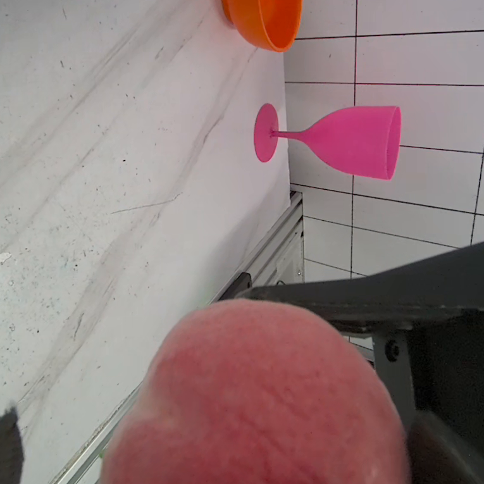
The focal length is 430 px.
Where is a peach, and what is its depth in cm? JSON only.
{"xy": [257, 453], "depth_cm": 7.4}
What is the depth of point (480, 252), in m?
0.129
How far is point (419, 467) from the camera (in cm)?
8.1
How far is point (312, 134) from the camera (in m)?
0.529
